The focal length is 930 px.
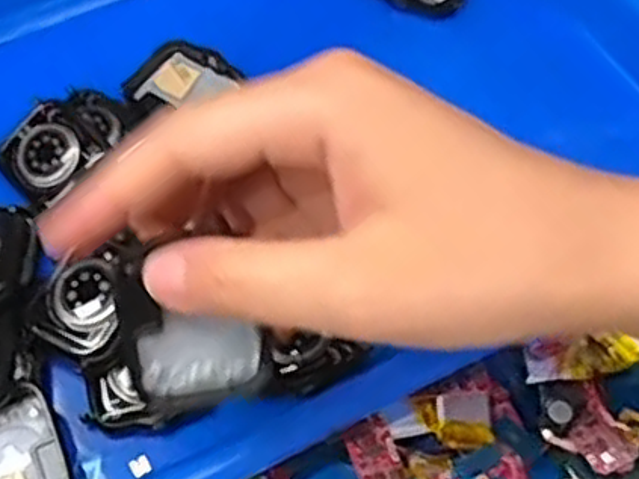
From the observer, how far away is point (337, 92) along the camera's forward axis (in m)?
0.212

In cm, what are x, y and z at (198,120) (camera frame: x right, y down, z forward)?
(-2.8, -2.8, 21.6)

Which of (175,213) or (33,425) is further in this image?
(33,425)

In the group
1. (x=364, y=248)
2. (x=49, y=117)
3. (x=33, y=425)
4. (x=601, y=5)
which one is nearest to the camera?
(x=364, y=248)

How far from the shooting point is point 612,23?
385mm

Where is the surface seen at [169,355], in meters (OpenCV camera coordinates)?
(-0.039, 0.030, 0.239)

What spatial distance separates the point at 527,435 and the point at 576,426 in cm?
1.6

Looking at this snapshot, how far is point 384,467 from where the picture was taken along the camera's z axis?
12.15 inches

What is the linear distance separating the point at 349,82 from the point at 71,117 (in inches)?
6.50

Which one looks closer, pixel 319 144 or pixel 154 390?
pixel 319 144

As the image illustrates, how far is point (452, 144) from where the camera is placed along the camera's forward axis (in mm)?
219

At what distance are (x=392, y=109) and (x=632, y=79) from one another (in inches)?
7.95

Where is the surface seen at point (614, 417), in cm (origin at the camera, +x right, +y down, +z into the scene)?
(9.5, 5.8, 31.9)

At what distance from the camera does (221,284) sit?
21.8 cm

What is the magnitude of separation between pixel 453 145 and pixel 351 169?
0.083 feet

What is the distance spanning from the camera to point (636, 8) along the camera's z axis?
1.239ft

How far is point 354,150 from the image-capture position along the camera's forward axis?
0.211 m

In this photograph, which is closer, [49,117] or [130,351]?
[130,351]

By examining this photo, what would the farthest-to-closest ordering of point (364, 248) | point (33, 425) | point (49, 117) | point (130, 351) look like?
1. point (49, 117)
2. point (33, 425)
3. point (130, 351)
4. point (364, 248)

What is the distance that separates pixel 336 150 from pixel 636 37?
0.215 metres

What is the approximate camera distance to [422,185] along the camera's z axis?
0.694 ft

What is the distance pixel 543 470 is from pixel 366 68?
16.3 cm

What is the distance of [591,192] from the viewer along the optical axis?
22.7 centimetres
